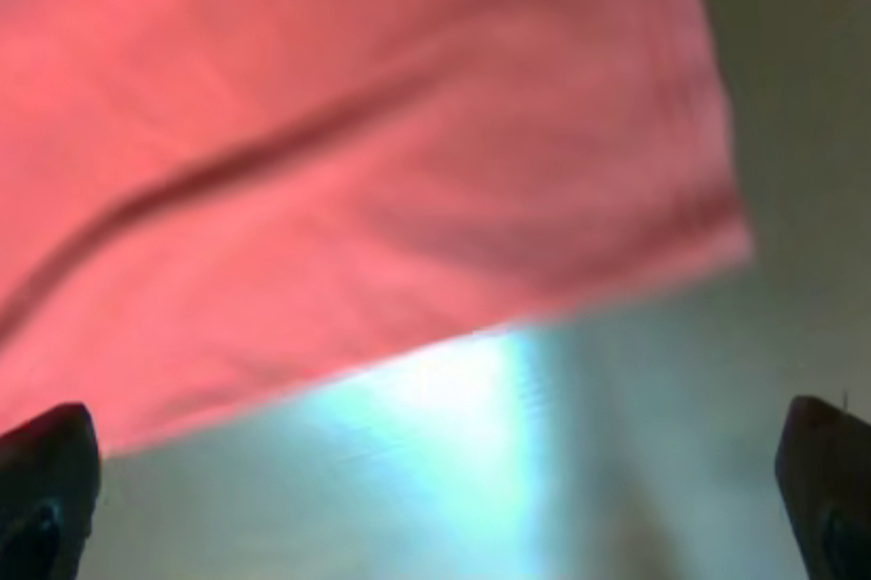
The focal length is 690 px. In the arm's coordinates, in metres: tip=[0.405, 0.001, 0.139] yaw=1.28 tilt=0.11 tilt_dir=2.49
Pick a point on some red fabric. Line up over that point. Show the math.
Red fabric: pixel (241, 109)
Going straight down, the gripper lands at: (418, 164)
Error right in the image ≈ -0.058 m
Error up in the image ≈ 0.019 m
Image right, in the arm's axes = (cos(yaw), sin(yaw)) = (cos(1.28), sin(1.28)) = (0.287, 0.958)
Image up, in the arm's axes = (-sin(yaw), cos(yaw)) = (-0.958, 0.287)
Move = error right · image right + error up · image up = -0.058 · (0.287, 0.958) + 0.019 · (-0.958, 0.287) = (-0.035, -0.050) m
New position = tip + move = (0.405, 0.001) + (-0.035, -0.050) = (0.370, -0.049) m
Length of the move = √((-0.035)² + (-0.050)²) = 0.061 m
Lined up before moving (within 0.02 m)? 0.061 ≥ 0.02, so no
